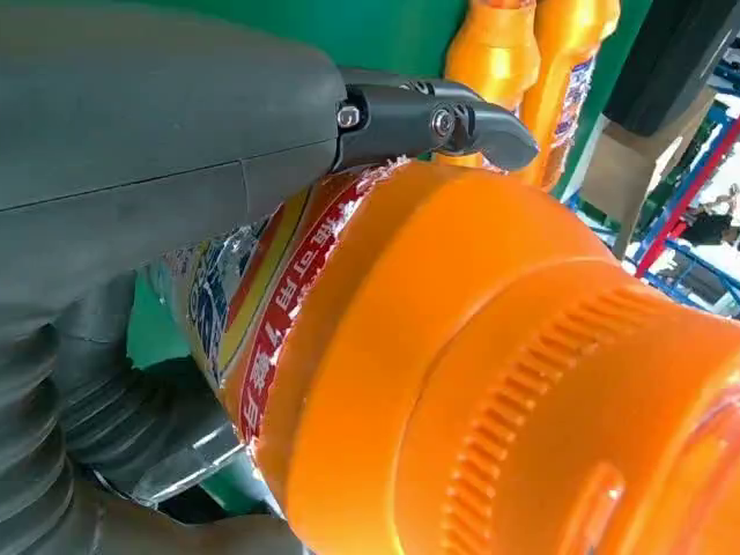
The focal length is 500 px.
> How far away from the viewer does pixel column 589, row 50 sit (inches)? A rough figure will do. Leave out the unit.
17
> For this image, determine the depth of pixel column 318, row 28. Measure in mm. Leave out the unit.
300
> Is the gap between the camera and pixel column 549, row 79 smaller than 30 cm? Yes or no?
No.
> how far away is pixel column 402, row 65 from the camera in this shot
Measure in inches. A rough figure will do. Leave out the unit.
15
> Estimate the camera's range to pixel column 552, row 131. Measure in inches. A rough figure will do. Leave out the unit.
19
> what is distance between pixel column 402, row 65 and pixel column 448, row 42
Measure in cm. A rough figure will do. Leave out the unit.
5
